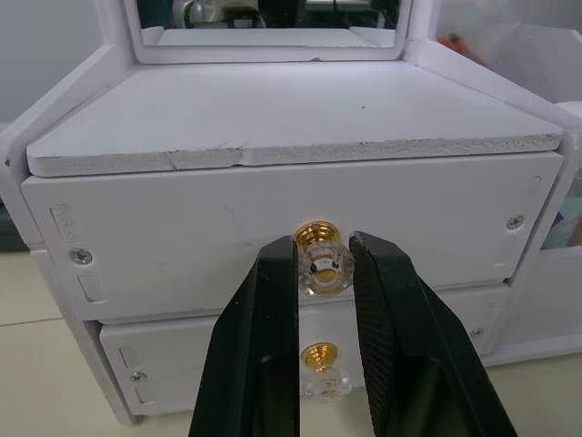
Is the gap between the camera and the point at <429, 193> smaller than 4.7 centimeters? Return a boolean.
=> false
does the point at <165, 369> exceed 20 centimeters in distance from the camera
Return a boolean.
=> false
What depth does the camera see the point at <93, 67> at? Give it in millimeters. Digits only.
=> 147
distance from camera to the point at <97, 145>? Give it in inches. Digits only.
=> 3.6
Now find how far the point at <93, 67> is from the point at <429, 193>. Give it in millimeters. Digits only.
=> 142
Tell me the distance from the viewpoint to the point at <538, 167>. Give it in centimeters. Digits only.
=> 10.8
